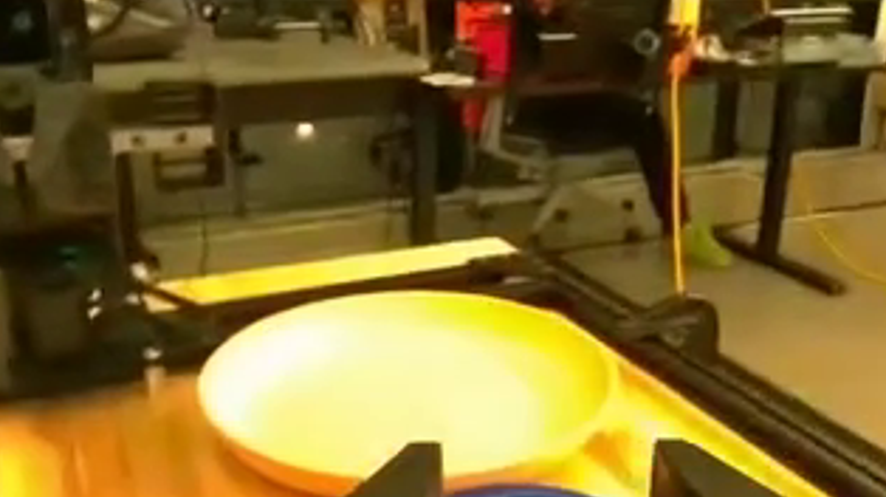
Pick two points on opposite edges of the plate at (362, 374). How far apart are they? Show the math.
Actual span ≈ 24.3 cm
Edges: (201, 405), (615, 376)
Apparent span = √((615 - 201)² + (405 - 376)²) = 415 px
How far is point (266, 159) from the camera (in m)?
3.457
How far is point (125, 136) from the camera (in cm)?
44.3
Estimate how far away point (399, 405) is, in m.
0.580
